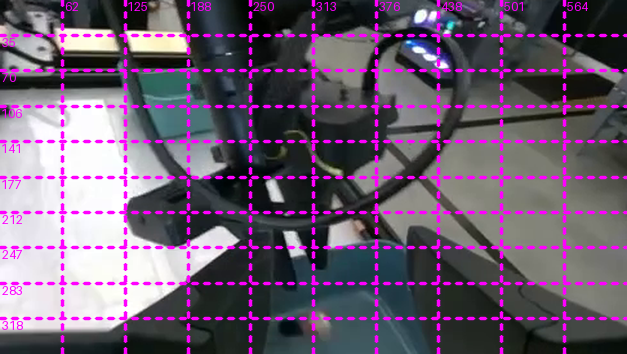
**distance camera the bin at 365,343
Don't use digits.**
fourteen inches

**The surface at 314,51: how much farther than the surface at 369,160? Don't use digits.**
one hundred twenty-one inches

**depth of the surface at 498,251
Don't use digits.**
seventy-two inches

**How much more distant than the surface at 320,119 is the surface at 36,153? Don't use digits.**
eight inches

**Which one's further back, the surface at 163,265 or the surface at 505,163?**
the surface at 505,163

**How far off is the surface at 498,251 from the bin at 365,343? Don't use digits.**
sixty-six inches

